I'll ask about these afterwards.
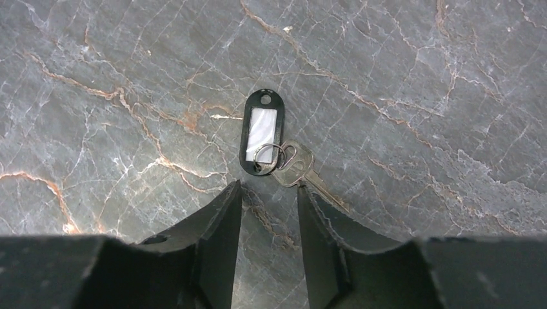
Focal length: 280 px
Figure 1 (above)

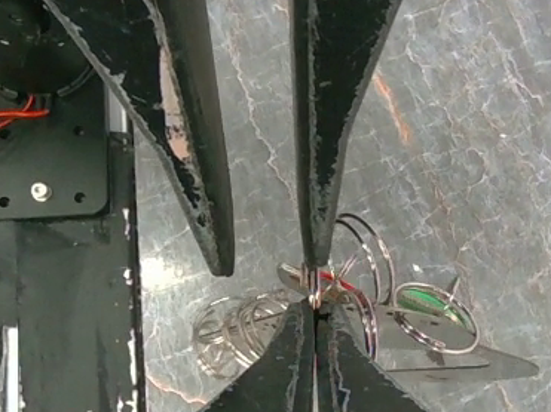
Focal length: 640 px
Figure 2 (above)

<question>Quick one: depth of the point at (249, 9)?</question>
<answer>41.7 centimeters, roughly.</answer>
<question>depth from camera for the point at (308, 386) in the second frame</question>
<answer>Looks like 9.7 centimeters.</answer>
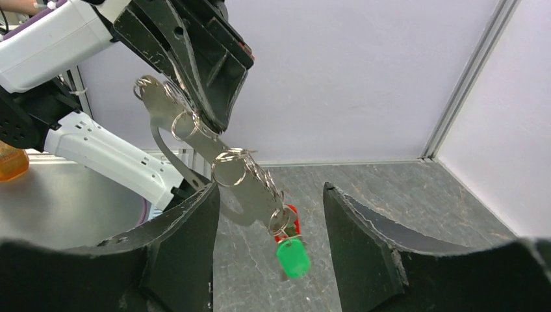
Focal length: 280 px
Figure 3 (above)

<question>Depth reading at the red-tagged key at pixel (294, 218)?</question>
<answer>19.2 centimeters.</answer>
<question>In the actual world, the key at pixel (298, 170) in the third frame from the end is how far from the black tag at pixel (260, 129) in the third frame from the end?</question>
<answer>Just about 3.1 centimeters.</answer>
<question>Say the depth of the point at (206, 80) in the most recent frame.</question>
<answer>It's 21.5 centimeters away.</answer>
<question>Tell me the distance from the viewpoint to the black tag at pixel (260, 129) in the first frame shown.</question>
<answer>Maybe 15.6 centimeters.</answer>
